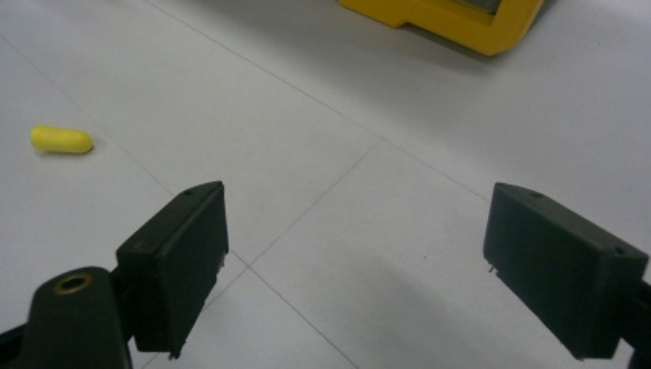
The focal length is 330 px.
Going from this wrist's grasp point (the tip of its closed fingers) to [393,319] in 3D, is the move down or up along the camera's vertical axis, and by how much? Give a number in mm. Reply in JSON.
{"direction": "down", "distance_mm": 44}

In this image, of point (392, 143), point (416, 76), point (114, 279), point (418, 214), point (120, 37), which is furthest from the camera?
point (120, 37)

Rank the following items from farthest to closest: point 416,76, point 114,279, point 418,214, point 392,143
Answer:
point 416,76, point 392,143, point 418,214, point 114,279

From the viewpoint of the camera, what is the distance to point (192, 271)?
0.07 meters

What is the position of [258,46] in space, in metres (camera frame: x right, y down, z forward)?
(-0.044, -0.091, 0.222)

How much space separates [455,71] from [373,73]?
0.170 feet

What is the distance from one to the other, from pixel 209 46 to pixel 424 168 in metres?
0.16

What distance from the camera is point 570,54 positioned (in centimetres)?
22.3

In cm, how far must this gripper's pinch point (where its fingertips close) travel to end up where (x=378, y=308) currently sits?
4.4

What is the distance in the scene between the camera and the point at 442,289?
5.15 inches

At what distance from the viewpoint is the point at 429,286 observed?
131mm

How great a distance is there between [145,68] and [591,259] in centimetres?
23.5

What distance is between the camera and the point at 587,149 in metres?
0.17

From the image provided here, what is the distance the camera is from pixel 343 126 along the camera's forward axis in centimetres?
18.0

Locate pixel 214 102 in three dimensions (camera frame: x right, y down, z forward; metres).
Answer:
(-0.063, -0.047, 0.191)

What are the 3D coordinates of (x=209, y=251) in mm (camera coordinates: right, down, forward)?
(-29, 17, 83)

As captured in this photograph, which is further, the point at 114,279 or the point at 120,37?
the point at 120,37

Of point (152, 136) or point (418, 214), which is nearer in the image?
point (418, 214)

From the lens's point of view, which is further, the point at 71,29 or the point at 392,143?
the point at 71,29

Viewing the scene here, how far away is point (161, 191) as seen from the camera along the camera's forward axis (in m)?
0.15

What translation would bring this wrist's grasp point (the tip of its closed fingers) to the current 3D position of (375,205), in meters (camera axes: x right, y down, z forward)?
(0.014, 0.003, 0.040)

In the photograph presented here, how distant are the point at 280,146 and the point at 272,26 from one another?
0.372 feet

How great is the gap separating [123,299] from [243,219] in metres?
0.09

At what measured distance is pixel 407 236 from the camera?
144 millimetres

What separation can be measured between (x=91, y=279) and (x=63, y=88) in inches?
7.45

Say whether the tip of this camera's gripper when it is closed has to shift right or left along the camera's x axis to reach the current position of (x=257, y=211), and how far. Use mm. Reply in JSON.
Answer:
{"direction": "left", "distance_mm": 39}

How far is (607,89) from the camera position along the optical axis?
0.20 metres
